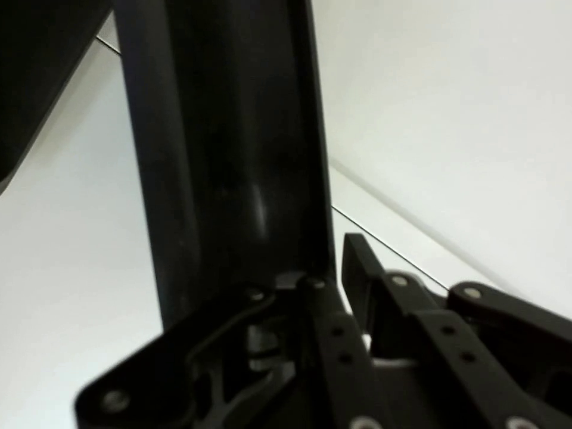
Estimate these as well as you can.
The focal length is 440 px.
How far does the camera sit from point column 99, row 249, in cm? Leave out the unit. 66.0
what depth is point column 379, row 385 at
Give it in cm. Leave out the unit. 8.1
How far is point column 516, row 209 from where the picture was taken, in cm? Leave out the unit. 64.6
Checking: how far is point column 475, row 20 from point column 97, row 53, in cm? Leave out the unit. 52.8
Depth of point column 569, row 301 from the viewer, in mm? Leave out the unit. 662
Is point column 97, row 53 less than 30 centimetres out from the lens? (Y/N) N
